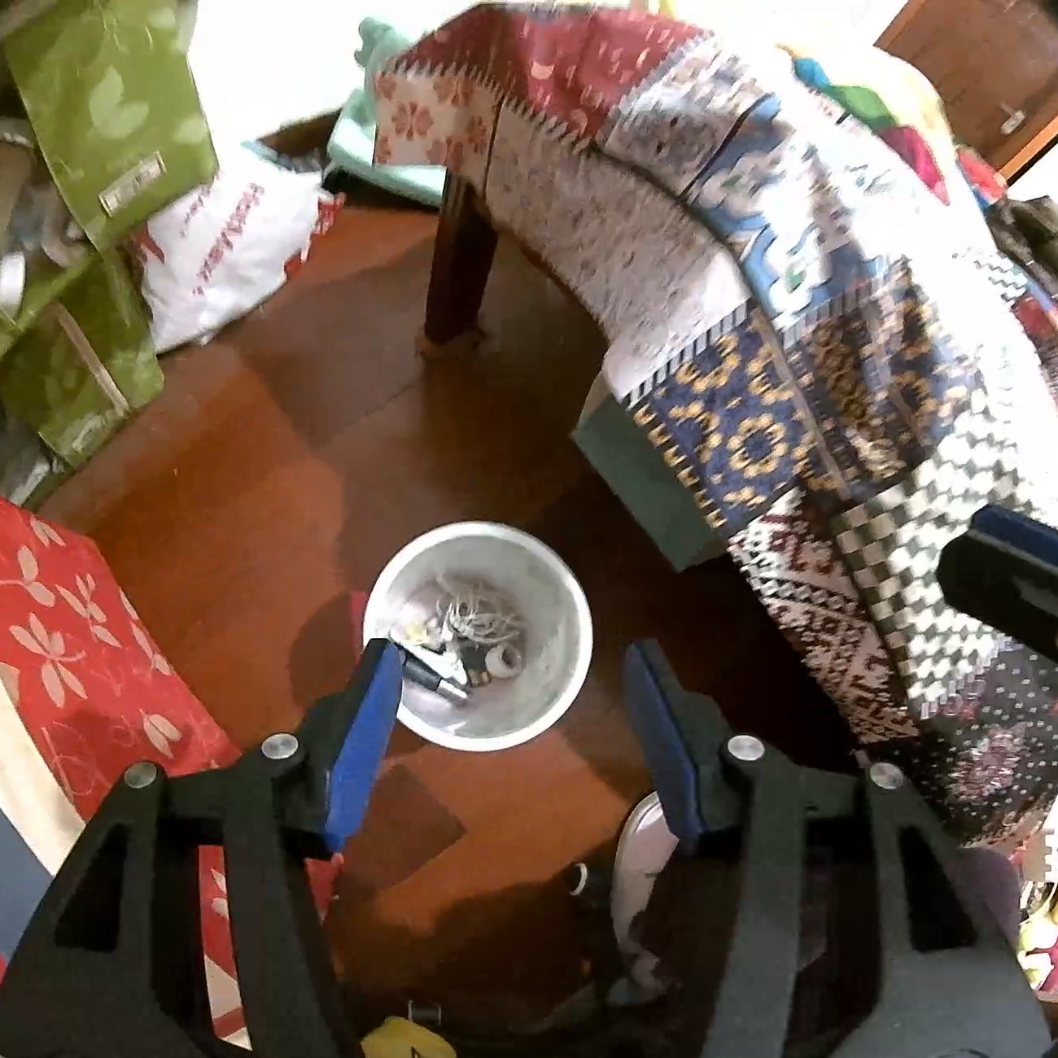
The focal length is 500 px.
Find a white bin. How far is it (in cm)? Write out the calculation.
Location: (563, 587)
Edges: (434, 528), (526, 742)
Size in pixels = √((526 − 434)² + (742 − 528)²) = 233 px
Actual size ≈ 18.9 cm
Depth = focal length × actual size ÷ size in pixels = 500 × 18.9 ÷ 233 = 40.6 cm
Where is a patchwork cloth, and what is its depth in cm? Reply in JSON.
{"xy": [799, 343], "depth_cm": 25.6}
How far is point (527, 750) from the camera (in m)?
0.56
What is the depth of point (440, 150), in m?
0.35
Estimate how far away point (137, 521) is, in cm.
51.1
